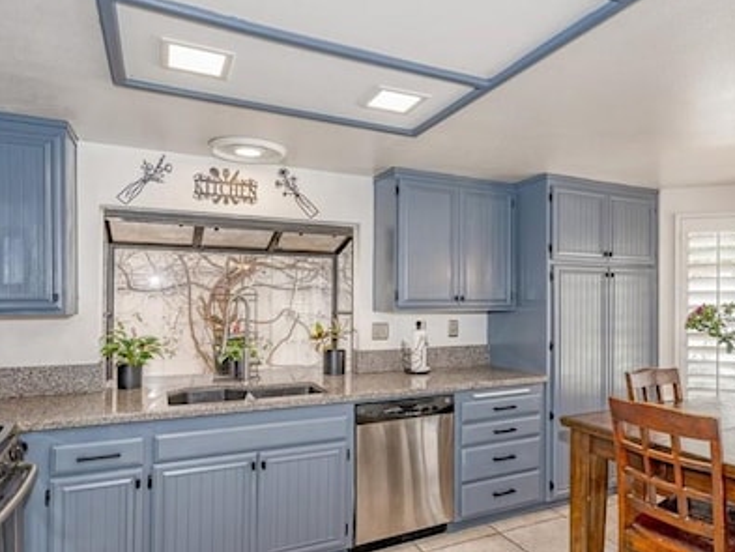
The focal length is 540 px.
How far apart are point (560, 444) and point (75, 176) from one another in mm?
3411

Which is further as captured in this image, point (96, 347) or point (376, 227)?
point (376, 227)

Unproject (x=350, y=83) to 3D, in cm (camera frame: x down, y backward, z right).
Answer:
(-77, -227, -6)

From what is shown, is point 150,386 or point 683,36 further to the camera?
point 150,386

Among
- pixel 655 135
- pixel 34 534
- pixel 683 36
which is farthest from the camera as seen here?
pixel 655 135

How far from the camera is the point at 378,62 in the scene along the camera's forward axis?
2.05 metres

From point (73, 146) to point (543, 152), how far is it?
2586 mm

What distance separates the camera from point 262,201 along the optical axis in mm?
3544

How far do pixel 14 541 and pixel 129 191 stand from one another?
1.88 m

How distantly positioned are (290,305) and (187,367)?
77 cm

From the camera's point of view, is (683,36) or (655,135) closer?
(683,36)

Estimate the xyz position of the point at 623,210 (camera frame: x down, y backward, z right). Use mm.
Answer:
(-487, -3949, 1939)

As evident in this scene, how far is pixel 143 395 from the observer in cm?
297

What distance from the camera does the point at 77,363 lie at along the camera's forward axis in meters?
3.07

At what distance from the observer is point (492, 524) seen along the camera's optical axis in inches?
132

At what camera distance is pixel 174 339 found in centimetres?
349

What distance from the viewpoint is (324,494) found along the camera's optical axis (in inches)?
113

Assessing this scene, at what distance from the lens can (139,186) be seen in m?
3.28

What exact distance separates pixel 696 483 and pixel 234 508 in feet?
6.85

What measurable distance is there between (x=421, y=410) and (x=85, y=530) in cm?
176

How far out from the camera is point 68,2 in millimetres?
1776

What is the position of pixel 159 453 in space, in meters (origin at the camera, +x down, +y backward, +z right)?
(0.84, -2.55, -0.96)

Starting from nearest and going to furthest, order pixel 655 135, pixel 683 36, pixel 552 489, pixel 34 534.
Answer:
pixel 683 36 < pixel 34 534 < pixel 655 135 < pixel 552 489
